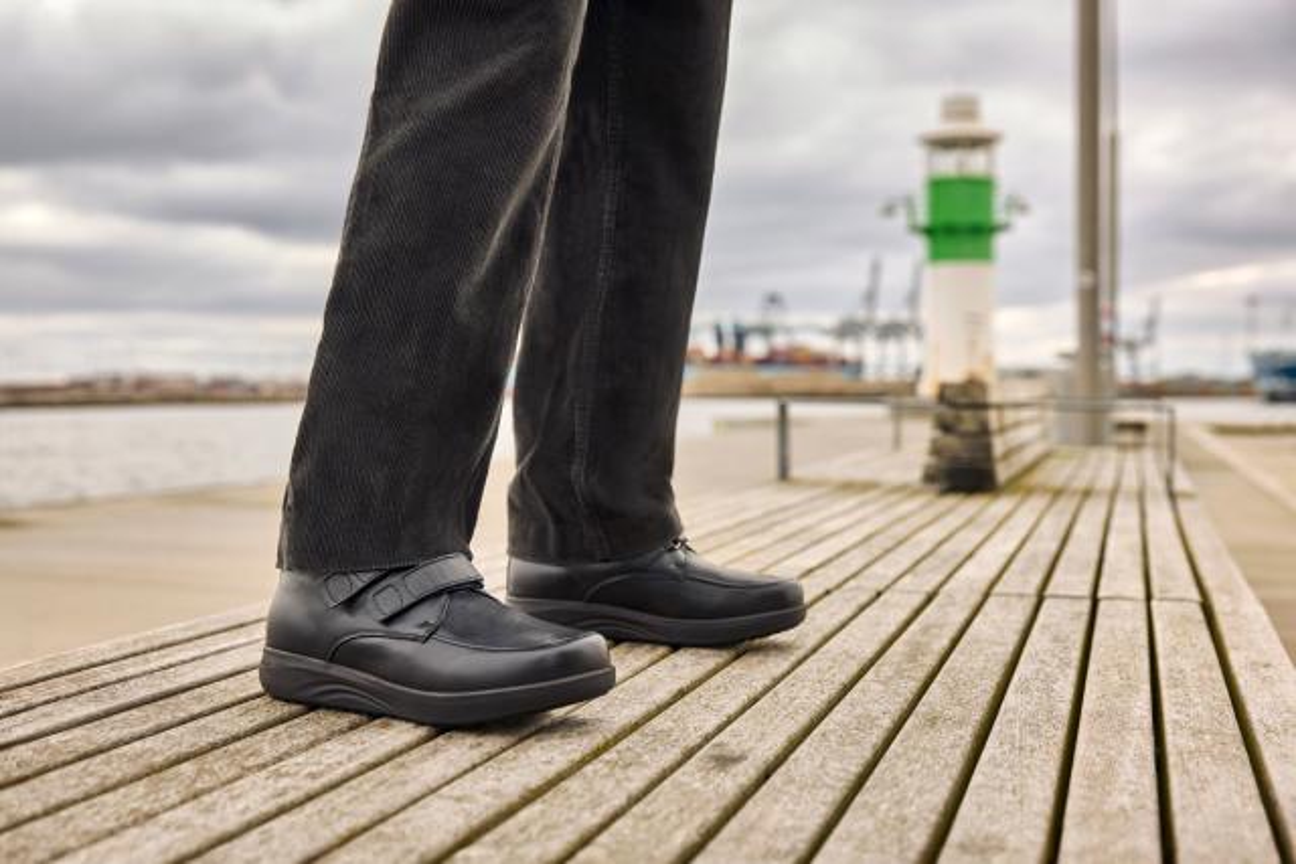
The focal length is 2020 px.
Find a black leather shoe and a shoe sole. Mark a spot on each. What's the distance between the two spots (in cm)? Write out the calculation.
Black leather shoe: at (424, 648), depth ≈ 154.5 cm
Shoe sole: at (412, 701), depth ≈ 154.4 cm
Difference in the image plane ≈ 4.1 cm
Depth difference = 154.5 − 154.4 = 0.1 cm
Distance = √(difference in the image plane² + depth difference²) = √(4.1² + 0.1²) = 4.1 cm
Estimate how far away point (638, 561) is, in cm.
177.3
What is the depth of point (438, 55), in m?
1.53
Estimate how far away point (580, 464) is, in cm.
173.7
